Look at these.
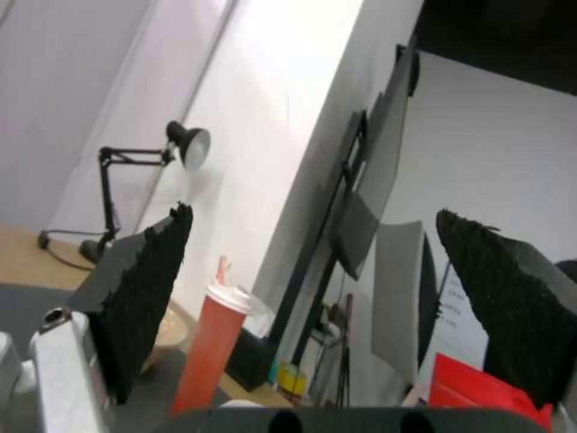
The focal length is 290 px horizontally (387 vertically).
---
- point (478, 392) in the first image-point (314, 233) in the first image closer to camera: point (478, 392) in the first image
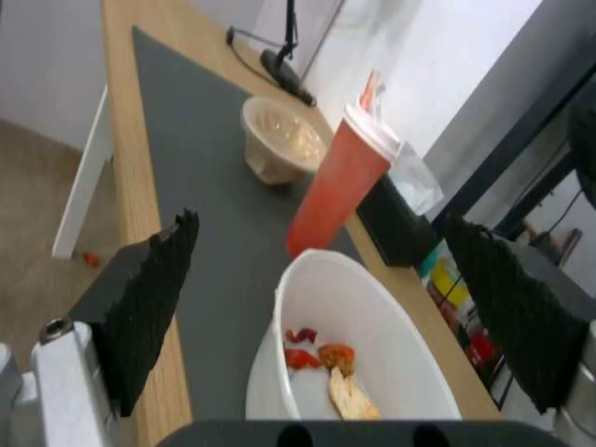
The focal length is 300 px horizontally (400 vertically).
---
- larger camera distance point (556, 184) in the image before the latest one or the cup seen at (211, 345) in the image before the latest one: point (556, 184) in the image before the latest one
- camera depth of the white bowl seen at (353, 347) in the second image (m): 0.391
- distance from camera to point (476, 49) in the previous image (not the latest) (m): 3.138
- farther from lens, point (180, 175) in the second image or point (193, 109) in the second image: point (193, 109) in the second image
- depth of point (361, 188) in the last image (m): 0.402
